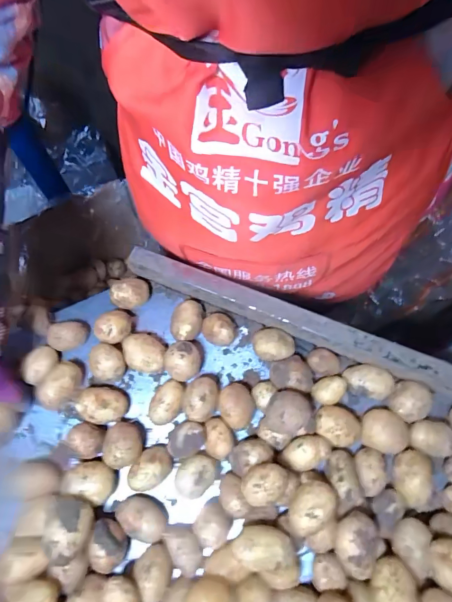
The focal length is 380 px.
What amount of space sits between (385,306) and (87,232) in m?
0.736

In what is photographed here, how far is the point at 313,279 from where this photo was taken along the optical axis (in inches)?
21.77

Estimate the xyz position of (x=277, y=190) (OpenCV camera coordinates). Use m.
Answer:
(0.041, -0.089, 0.303)

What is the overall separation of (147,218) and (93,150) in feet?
3.112

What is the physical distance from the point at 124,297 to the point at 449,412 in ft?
1.416

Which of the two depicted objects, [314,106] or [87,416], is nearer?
[314,106]

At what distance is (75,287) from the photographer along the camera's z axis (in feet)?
2.640

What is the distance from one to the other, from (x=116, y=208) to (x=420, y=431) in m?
0.617

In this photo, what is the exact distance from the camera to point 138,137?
39.2 centimetres

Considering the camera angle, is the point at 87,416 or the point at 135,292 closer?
the point at 87,416

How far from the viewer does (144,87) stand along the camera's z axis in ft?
0.958

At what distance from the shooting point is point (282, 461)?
1.448ft

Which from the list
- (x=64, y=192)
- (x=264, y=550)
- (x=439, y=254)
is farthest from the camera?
(x=64, y=192)

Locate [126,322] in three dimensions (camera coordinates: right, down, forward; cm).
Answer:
(-12.8, 2.7, 48.1)

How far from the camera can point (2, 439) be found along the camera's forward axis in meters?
0.472

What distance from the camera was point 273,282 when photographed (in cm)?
54.7

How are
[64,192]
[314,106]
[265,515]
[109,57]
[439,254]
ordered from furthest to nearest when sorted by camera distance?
[64,192] → [439,254] → [265,515] → [109,57] → [314,106]

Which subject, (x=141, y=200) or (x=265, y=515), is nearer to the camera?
(x=265, y=515)

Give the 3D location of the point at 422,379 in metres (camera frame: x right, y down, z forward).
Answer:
(0.233, 0.093, 0.445)

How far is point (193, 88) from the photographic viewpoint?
0.860 ft

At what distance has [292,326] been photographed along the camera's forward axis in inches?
18.77

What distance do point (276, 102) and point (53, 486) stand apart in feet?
1.562

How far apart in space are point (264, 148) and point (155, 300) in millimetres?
306
